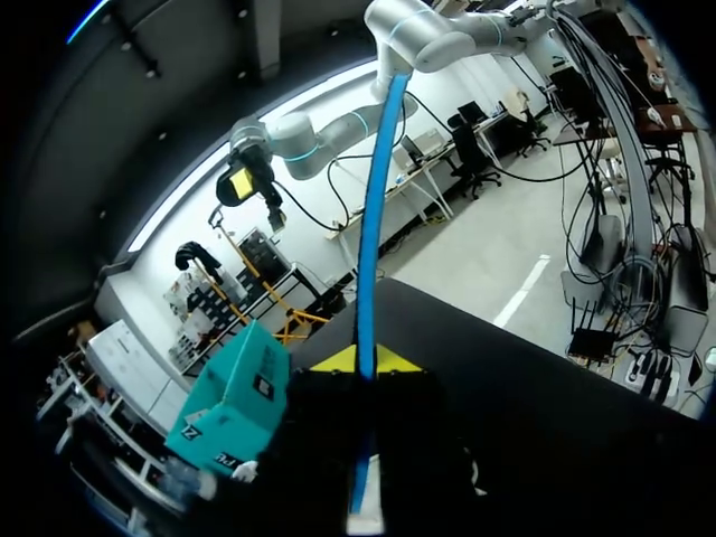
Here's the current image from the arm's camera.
What is the distance between the camera and the insole at <369, 256>? I need it in meters. Number only. 0.09
Depth check: is the spot at <301, 138> in front of the spot at <234, 289> from the camera's point of view? Yes.
distance from camera to the spot at <195, 169>? I need it in meters. Number only. 2.16
dist the insole at <369, 256> to the spot at <301, 138>? I need it in meters. Number only. 0.51
Next: the spot at <253, 251> or the spot at <432, 135>, which is closer to the camera? spot at <253, 251>
What's the z-distance of the spot at <472, 269> from the camera? I need it in meters. Number only. 1.75
